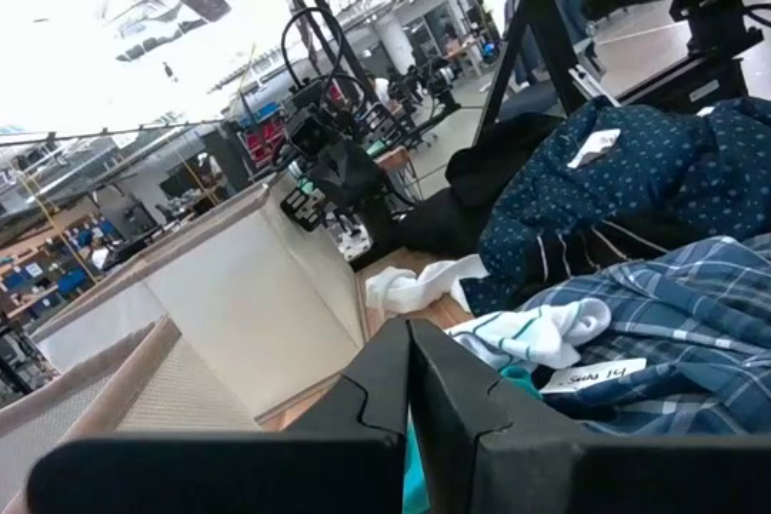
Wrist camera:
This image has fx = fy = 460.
Q: Work out how the tool tip must move in its own frame to touch the navy cloth near (718, 170).
a. right by 253 millimetres / up by 2 millimetres / forward by 251 millimetres
b. left by 253 millimetres / up by 2 millimetres / forward by 251 millimetres
A: a.
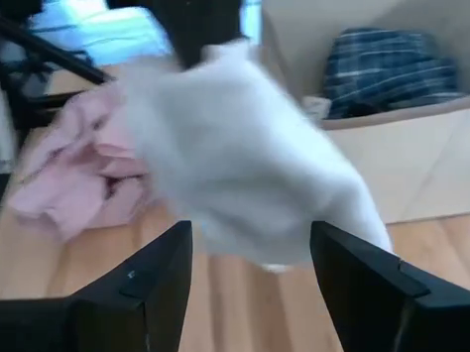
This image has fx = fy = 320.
Q: Work out how the tool tip must move in its own frame to touch the blue plaid shirt near (391, 73).
a. left by 208 millimetres / down by 37 millimetres / forward by 360 millimetres
b. left by 208 millimetres / up by 37 millimetres / forward by 360 millimetres
c. right by 208 millimetres / up by 37 millimetres / forward by 360 millimetres
d. right by 208 millimetres / down by 37 millimetres / forward by 360 millimetres
A: c.
